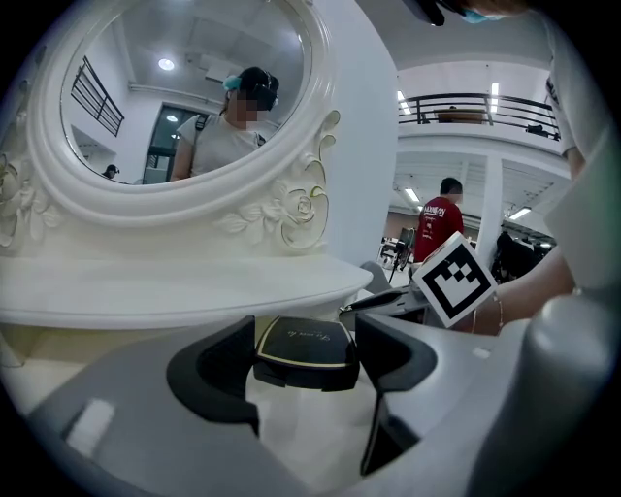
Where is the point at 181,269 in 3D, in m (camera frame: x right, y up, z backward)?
(-0.158, -0.029, -0.150)

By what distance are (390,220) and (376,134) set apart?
188.30 inches

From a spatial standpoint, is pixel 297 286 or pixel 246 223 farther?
pixel 246 223

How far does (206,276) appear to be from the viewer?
0.495 feet

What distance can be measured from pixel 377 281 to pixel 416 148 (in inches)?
114.26

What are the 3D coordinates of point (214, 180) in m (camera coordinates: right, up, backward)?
(-0.117, 0.084, -0.158)

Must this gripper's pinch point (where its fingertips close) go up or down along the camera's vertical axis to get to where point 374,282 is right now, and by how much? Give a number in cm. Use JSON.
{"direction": "down", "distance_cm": 11.7}

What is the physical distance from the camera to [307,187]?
272 millimetres

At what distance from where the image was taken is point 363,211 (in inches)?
19.98

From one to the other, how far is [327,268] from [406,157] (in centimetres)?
347.5

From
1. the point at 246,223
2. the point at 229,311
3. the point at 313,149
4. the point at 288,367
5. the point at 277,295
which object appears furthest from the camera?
the point at 313,149

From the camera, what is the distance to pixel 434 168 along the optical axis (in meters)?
2.40

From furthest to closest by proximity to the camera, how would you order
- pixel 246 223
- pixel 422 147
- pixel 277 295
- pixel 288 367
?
1. pixel 422 147
2. pixel 246 223
3. pixel 277 295
4. pixel 288 367

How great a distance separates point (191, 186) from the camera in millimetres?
142

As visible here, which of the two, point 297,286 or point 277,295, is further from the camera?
point 297,286

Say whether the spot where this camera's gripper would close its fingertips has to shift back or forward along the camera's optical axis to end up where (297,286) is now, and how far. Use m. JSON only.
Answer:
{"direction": "forward", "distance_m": 0.064}

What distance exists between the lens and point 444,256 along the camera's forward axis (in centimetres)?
10.9

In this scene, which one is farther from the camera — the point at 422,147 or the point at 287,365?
the point at 422,147

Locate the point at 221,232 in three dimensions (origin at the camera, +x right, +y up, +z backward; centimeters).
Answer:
(-12.6, 2.0, -19.5)

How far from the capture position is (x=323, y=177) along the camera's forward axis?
0.939ft

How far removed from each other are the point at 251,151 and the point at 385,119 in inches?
26.17

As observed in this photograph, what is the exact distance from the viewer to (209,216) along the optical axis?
6.94 inches

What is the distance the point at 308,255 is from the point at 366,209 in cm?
33.5

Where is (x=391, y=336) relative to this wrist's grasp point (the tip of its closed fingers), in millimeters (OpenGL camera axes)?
(34, 8, 49)

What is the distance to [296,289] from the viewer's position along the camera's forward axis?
166mm

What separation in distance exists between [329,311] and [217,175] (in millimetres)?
244

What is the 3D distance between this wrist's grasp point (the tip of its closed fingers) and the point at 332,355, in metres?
0.04
